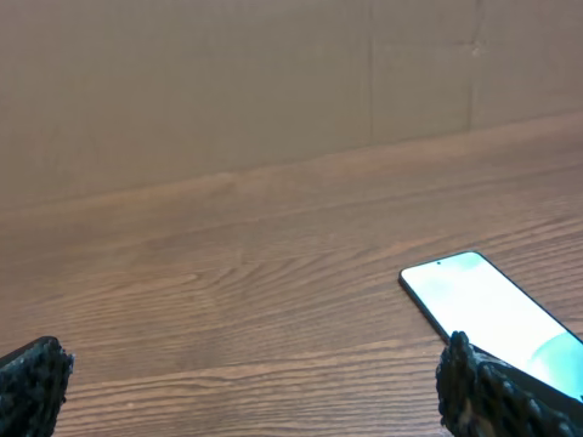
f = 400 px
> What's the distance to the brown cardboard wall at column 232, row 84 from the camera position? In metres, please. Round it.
about 0.56 m
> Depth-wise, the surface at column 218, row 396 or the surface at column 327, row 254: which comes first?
the surface at column 218, row 396
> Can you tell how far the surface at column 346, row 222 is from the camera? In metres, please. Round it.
about 0.45 m
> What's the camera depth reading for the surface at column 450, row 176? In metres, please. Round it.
about 0.50 m
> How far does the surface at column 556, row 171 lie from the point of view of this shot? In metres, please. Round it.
about 0.48 m
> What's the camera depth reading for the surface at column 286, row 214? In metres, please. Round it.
about 0.48 m
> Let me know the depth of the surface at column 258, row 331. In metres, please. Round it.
about 0.32 m
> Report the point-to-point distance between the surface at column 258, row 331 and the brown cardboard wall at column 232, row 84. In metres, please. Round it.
about 0.37 m
